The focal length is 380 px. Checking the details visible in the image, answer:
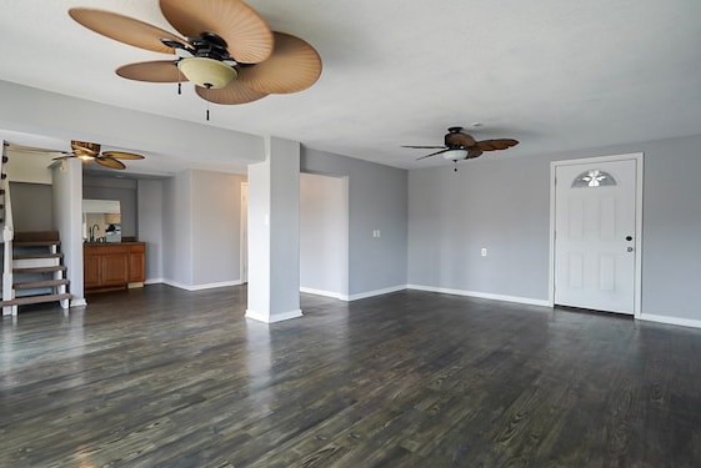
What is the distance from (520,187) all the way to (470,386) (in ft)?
12.8

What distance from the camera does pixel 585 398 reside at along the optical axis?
2752 millimetres

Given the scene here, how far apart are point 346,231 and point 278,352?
2686 mm

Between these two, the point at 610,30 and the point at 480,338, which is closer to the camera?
the point at 610,30

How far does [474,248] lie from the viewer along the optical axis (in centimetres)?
640

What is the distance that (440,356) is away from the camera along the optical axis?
3.57 m

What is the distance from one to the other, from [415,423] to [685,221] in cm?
446

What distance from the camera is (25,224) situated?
644 centimetres

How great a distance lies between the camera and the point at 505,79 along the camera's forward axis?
2.77 metres

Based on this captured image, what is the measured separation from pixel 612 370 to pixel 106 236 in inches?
326

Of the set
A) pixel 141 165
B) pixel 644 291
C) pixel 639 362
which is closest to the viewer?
pixel 639 362

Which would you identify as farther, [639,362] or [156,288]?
[156,288]

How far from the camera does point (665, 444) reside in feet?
7.24

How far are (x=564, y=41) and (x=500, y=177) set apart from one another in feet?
13.3

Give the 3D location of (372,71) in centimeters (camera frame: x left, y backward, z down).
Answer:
(-15, -263, -114)

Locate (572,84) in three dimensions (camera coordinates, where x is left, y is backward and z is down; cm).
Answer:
(-166, -286, -113)

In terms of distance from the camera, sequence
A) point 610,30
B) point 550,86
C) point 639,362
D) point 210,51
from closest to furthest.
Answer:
point 210,51 < point 610,30 < point 550,86 < point 639,362

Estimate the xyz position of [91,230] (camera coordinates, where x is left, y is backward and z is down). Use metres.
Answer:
(5.09, -7.32, -0.08)

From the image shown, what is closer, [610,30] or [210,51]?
[210,51]

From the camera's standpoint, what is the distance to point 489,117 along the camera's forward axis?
147 inches

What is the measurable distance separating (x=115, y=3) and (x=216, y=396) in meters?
2.46

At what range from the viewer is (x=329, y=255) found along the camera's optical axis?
6364mm

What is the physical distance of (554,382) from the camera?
119 inches
